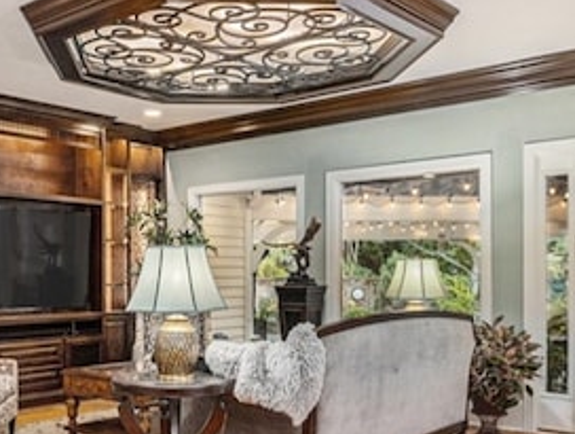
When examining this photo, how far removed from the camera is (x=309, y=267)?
6761 mm

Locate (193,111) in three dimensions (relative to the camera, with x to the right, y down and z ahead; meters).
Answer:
(-0.89, -0.96, 7.01)

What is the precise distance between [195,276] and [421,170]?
332 centimetres

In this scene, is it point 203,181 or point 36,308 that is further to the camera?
point 203,181

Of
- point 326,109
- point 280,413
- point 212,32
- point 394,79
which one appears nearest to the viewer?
point 280,413

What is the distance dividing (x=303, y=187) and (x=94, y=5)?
3.39m

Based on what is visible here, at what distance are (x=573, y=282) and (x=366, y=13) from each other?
8.62 feet

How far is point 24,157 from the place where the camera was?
22.5 feet

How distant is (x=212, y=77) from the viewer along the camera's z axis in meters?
5.13

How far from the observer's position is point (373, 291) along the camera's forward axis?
6.57 meters

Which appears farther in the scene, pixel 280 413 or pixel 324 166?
pixel 324 166

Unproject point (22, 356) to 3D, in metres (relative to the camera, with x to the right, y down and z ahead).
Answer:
(-2.24, 1.18, 6.06)

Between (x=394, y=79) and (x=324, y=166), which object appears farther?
(x=324, y=166)

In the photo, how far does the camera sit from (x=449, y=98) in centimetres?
606

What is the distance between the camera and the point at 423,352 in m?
4.00

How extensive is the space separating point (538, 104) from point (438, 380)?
241 cm

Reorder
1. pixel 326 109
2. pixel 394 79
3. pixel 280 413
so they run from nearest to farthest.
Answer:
pixel 280 413, pixel 394 79, pixel 326 109

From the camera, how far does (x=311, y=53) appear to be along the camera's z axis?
4.66 m

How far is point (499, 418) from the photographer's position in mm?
5472

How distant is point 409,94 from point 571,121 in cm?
122

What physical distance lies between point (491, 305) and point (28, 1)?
12.6 feet

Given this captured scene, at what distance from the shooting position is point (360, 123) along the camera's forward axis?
259 inches

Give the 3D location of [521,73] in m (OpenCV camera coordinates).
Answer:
(1.61, -0.99, 5.68)
